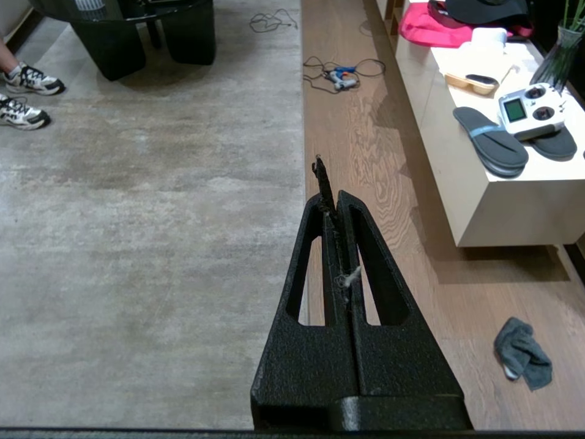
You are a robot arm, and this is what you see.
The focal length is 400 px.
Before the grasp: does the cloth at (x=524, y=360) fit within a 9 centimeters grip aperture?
No.
